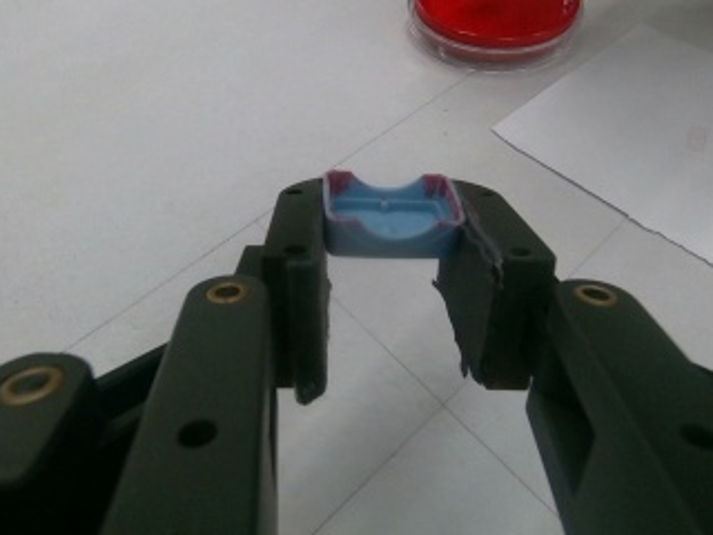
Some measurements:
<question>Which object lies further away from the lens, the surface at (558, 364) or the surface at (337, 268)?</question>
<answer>surface at (337, 268)</answer>
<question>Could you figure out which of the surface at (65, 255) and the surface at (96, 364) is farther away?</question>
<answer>surface at (65, 255)</answer>
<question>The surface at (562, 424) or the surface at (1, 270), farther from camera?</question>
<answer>surface at (1, 270)</answer>
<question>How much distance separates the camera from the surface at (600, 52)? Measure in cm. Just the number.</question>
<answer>22.2</answer>
